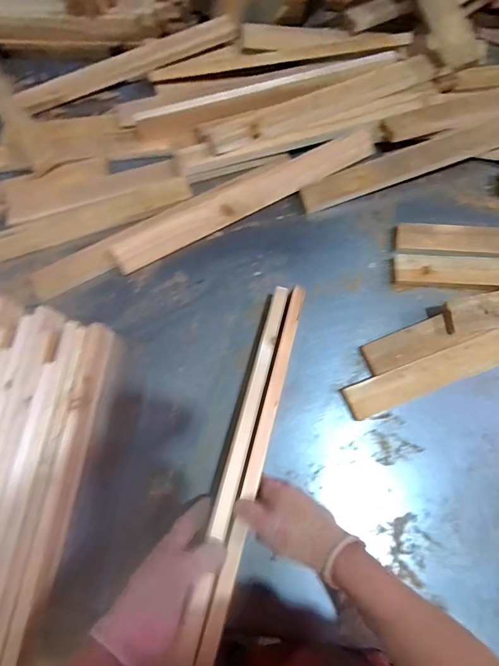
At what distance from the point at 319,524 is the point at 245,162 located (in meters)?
0.59

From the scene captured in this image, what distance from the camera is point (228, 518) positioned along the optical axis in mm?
465

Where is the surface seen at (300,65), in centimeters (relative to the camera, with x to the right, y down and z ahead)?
(10.1, -53.0, 75.9)

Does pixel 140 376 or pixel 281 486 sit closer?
pixel 281 486

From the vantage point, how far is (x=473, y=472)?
1.783 ft

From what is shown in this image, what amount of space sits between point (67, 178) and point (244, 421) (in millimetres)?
559

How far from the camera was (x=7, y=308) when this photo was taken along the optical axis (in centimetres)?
62.1

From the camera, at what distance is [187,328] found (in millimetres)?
624

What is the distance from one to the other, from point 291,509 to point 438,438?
25.7 centimetres

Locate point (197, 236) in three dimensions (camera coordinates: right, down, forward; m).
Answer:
(-0.091, -0.170, 0.672)

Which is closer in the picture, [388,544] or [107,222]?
[388,544]

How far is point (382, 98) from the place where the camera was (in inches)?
27.45

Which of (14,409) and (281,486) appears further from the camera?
(14,409)

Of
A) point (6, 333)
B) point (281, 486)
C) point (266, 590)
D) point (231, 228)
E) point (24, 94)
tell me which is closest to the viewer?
point (281, 486)

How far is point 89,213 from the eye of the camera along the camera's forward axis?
705mm

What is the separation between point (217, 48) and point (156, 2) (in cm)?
21.8

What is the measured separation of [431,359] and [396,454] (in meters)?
0.15

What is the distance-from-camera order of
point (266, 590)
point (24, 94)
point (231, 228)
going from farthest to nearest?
point (24, 94) → point (231, 228) → point (266, 590)

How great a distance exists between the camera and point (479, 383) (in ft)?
1.86

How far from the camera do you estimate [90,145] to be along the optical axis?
2.369 ft

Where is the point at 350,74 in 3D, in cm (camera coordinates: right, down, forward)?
(18.7, -47.5, 70.6)

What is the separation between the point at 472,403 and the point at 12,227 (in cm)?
82.3

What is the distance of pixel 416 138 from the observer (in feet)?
2.25
